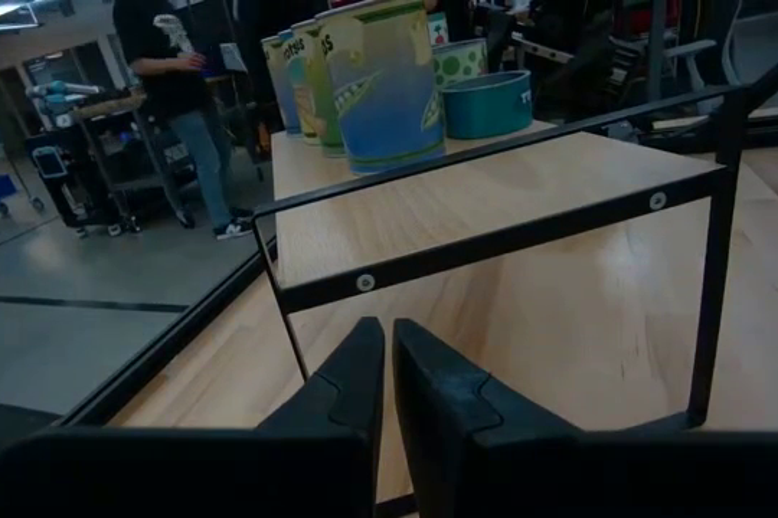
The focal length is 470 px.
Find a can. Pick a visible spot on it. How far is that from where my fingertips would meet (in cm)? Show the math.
Where the fingertips would meet: pixel (396, 345), depth ≈ 11.0 cm
Can: pixel (373, 30), depth ≈ 26.1 cm
Ahead = object depth − fingertip depth = 26.1 − 11.0 = 15.1 cm
Right of the fingertips ≈ 0.2 cm
Down from the fingertips ≈ -15.0 cm
Straight-line distance = √(ahead² + right² + down²) = √(15.1² + 0.2² + (-15.0)²) = 21.3 cm
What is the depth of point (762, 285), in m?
0.347
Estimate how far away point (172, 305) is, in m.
2.524
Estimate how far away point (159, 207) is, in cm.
409.6
